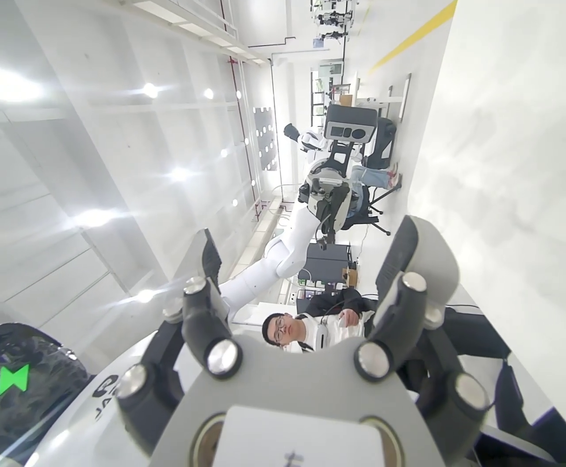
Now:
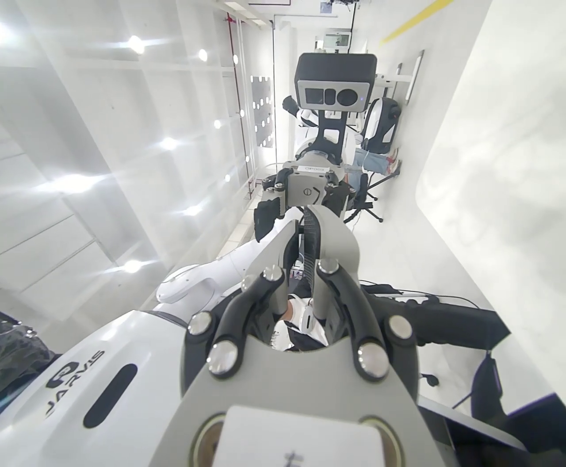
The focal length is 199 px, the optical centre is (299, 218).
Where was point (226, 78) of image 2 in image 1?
[230, 111]
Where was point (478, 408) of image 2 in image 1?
[502, 419]
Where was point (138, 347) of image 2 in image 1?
hidden
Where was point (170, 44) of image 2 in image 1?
[180, 88]
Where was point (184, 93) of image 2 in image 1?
[193, 128]
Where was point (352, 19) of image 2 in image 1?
[343, 50]
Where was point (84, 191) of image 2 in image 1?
[102, 225]
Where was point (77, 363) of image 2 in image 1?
[116, 376]
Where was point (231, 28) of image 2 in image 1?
[234, 68]
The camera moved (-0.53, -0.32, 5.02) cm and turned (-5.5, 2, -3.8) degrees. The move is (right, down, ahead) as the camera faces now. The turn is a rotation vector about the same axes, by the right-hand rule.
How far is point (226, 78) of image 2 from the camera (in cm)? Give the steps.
In image 1: (230, 111)
Lens distortion: small
With the camera's turn undone = (230, 111) rotated by (5.5, -2, 3.8) degrees = (226, 78)
Parallax in x = 226 − 226 = 0 px, too small to triangulate
Estimated depth ≈ 518.6 cm
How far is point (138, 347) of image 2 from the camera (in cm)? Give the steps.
In image 1: hidden, so can't triangulate
Estimated depth ≈ 32.4 cm
